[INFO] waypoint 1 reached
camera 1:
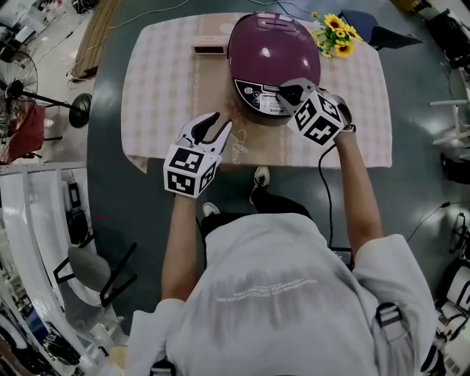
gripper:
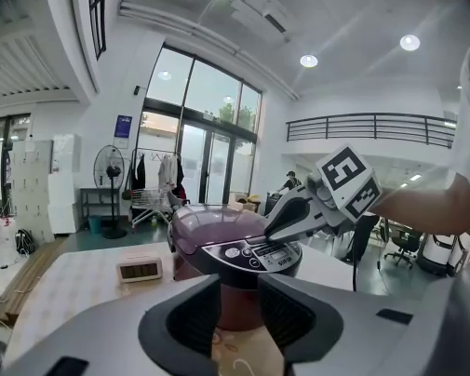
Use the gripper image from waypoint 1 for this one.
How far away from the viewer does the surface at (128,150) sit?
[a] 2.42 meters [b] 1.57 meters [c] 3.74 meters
[a]
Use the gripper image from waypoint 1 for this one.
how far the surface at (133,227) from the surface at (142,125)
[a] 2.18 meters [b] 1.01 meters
[a]
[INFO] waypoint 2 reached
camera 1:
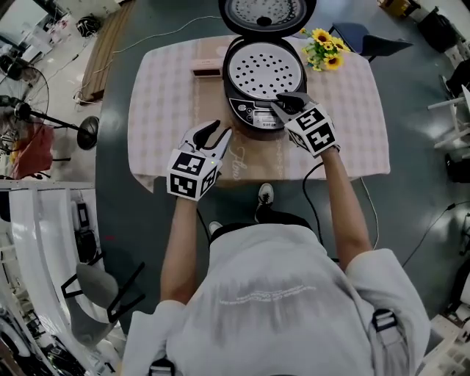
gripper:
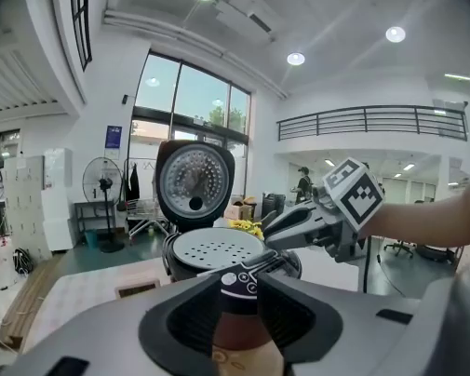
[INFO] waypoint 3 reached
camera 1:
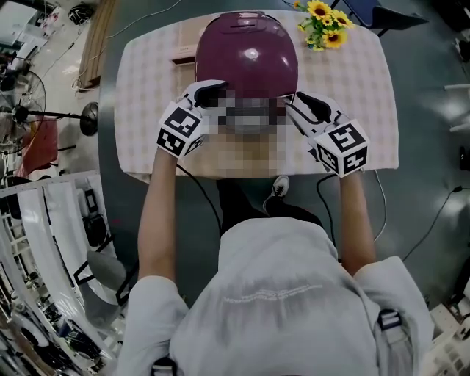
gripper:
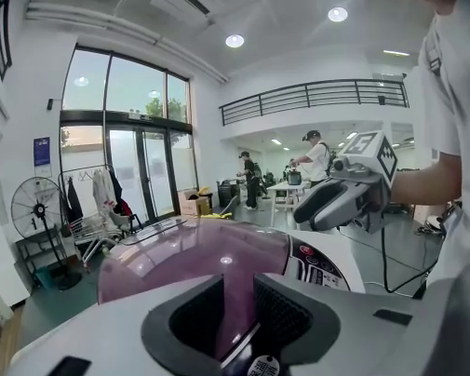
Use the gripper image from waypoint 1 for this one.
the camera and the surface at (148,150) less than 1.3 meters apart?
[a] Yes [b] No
[b]
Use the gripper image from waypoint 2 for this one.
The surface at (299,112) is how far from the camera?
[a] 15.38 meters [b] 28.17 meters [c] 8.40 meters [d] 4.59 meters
[d]
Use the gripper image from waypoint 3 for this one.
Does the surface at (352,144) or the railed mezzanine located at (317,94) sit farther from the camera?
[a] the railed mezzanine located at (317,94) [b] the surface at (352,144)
[a]
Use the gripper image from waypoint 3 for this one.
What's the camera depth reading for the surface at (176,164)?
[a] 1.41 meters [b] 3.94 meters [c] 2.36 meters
[b]
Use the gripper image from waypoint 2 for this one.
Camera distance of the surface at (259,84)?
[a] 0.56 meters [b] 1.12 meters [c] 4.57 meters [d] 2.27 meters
[c]
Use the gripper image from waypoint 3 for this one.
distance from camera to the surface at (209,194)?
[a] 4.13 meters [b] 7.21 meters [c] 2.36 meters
[a]
